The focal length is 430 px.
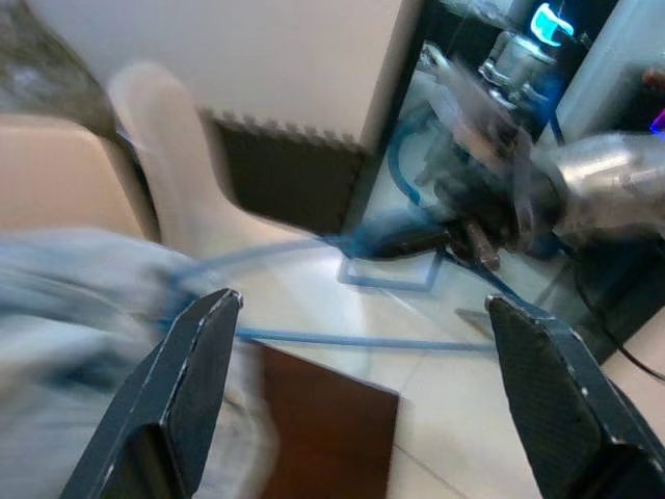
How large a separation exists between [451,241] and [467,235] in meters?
0.010

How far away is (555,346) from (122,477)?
0.258ft

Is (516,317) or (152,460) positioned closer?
(152,460)

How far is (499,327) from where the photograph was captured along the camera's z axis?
0.109 metres

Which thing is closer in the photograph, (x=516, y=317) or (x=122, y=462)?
(x=122, y=462)

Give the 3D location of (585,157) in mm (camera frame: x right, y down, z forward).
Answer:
(156, -56, 266)

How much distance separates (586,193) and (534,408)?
8.73 inches

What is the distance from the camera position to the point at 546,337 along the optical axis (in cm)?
8.6

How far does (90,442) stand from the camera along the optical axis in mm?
66

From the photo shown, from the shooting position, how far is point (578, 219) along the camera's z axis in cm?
27.1

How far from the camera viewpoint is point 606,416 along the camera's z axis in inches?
2.70

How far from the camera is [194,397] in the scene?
3.09 inches

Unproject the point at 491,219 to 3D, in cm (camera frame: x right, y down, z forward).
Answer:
(9.9, -1.7, 27.0)

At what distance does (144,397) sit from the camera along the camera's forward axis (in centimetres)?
7.1

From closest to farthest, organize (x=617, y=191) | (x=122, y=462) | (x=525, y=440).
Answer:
(x=122, y=462) < (x=525, y=440) < (x=617, y=191)

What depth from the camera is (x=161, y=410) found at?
6.9 centimetres

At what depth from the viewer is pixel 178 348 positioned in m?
0.080

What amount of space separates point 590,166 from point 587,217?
0.105 ft

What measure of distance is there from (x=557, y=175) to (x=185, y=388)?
0.852ft

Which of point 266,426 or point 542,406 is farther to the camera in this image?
point 266,426

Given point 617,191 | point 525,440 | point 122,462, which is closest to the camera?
point 122,462

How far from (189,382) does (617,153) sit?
0.284m

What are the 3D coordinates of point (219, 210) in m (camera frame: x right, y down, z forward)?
(-0.244, -0.076, 0.894)
